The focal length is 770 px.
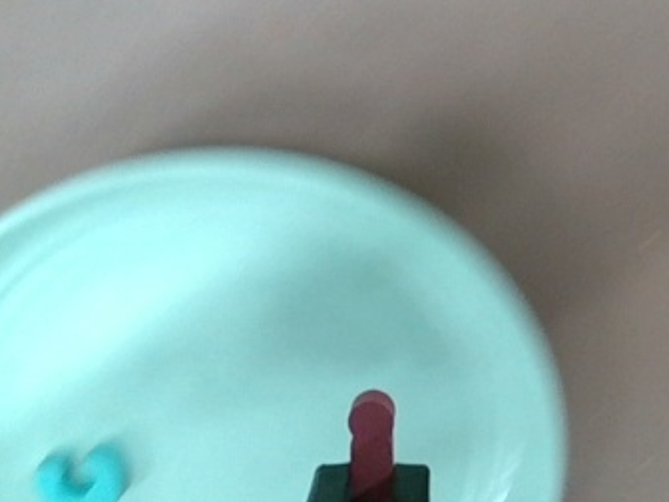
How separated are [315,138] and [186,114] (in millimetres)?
37

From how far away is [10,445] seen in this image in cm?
24.1

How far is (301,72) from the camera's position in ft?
0.732

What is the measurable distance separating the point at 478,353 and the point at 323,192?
0.070m

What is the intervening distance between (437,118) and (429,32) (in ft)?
0.083

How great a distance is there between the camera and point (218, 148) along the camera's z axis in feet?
0.747

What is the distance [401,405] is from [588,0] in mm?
137

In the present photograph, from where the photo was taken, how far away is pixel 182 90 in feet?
0.731

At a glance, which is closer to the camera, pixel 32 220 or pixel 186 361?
pixel 32 220

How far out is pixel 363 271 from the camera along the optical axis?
22.9 centimetres

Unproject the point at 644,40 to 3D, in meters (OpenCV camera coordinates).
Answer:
(0.095, -0.065, 0.226)

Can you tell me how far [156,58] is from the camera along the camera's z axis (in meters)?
0.220

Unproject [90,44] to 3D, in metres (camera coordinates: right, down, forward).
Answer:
(-0.067, -0.057, 0.218)

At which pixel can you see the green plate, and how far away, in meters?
(16,309), 0.227 meters

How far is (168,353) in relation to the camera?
23.7 centimetres

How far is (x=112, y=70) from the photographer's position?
0.723 ft

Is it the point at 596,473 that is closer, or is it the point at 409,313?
the point at 409,313

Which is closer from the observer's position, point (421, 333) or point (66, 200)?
point (66, 200)
